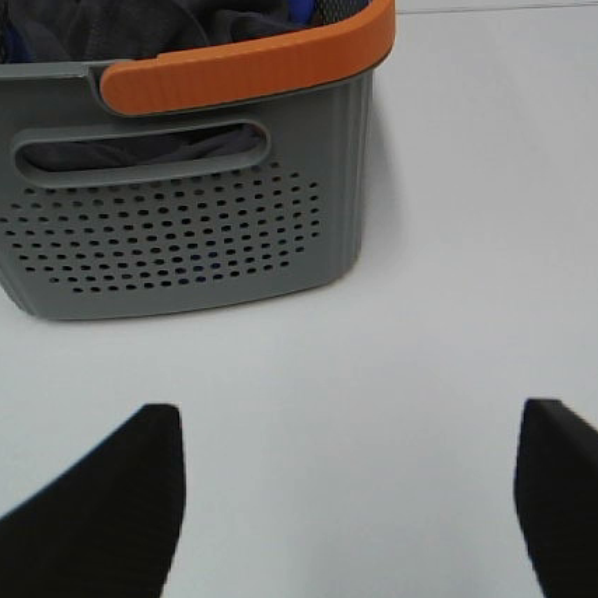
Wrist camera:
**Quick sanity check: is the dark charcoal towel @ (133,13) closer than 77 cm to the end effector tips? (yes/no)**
yes

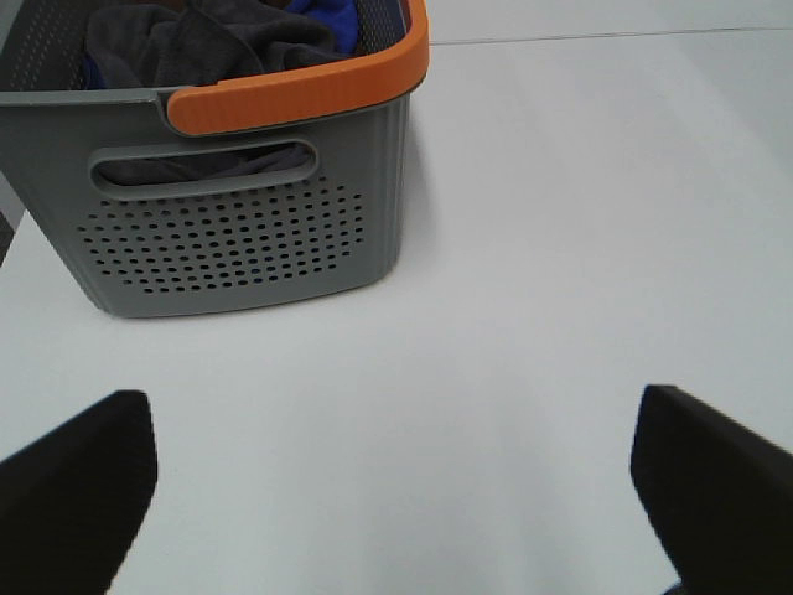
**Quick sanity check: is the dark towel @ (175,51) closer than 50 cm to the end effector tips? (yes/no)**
yes

